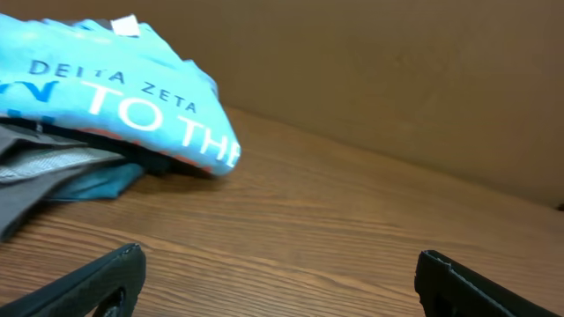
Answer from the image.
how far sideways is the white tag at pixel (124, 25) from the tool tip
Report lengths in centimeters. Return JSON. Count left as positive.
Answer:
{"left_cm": 18.4}
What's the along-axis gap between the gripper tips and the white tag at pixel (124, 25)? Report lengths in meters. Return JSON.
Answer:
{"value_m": 0.293}
